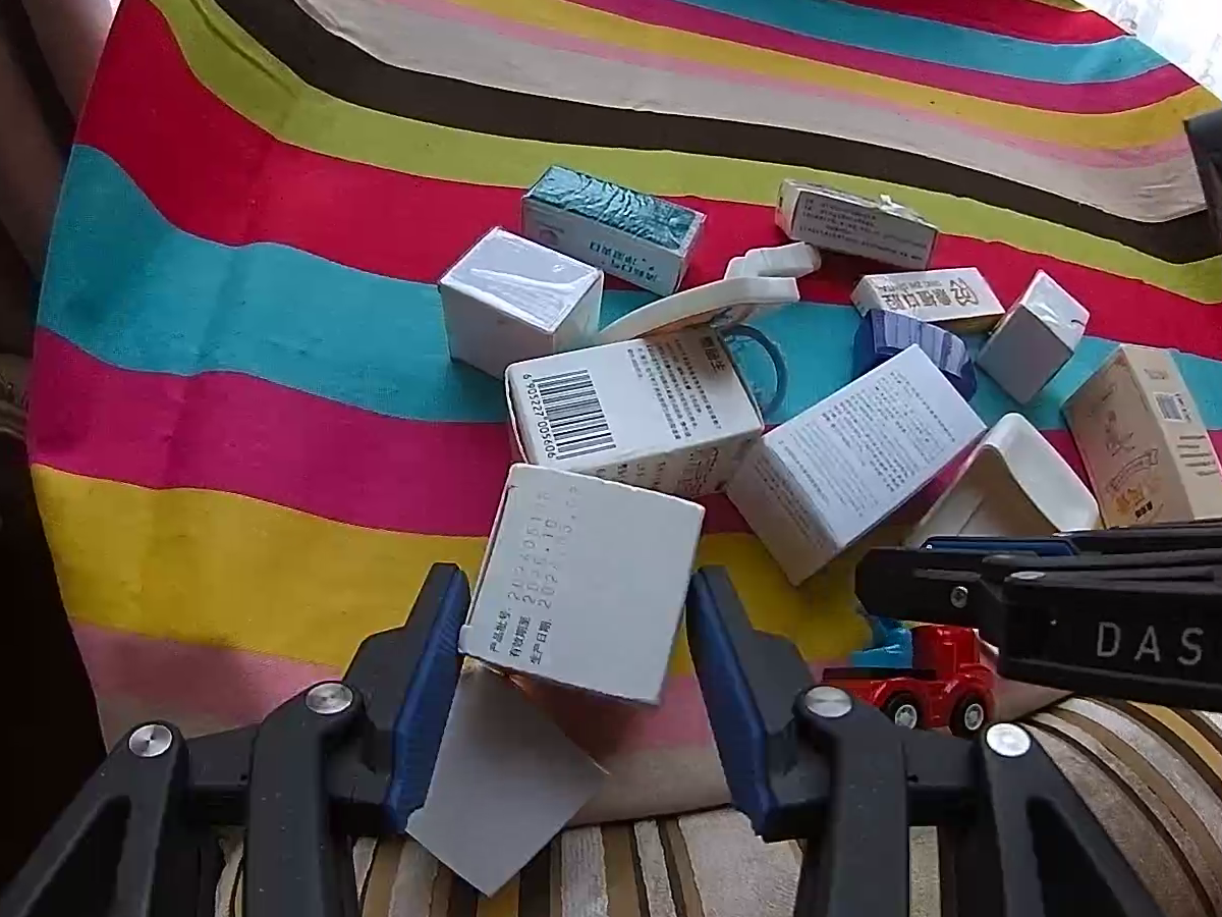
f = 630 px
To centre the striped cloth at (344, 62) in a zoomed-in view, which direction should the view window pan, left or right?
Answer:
left
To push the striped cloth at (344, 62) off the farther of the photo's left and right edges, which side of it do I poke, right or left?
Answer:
left
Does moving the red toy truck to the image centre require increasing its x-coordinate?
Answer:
no
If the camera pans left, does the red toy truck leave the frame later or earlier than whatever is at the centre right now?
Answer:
earlier
